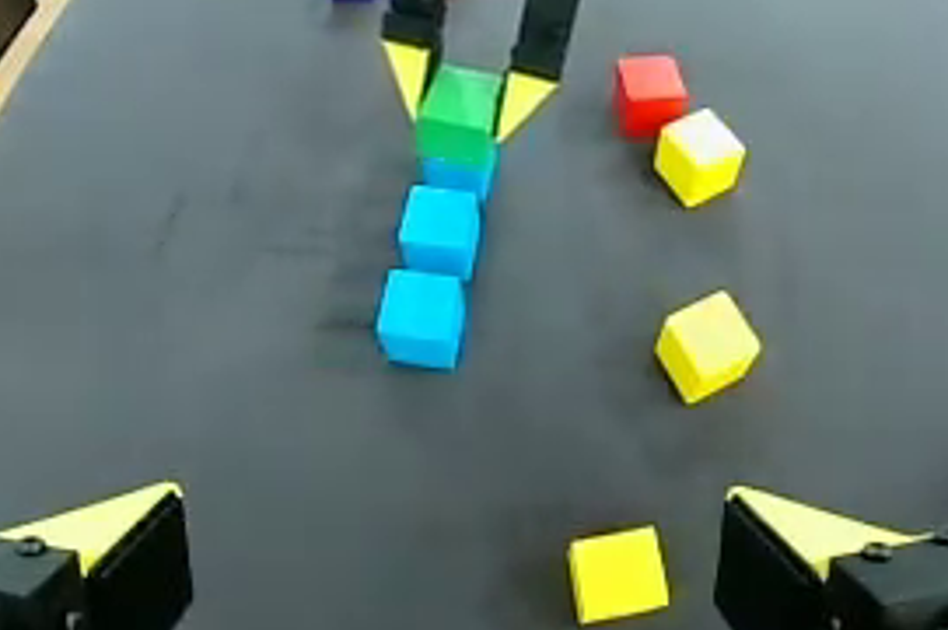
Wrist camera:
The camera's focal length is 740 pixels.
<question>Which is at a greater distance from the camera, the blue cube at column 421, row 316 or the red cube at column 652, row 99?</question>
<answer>The red cube</answer>
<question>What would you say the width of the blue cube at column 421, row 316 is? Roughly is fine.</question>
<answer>Approx. 3 centimeters</answer>
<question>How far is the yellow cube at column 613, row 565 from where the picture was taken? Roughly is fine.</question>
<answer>Approx. 24 centimeters</answer>
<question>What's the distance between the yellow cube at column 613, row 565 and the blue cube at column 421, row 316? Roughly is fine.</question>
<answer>Approx. 13 centimeters</answer>
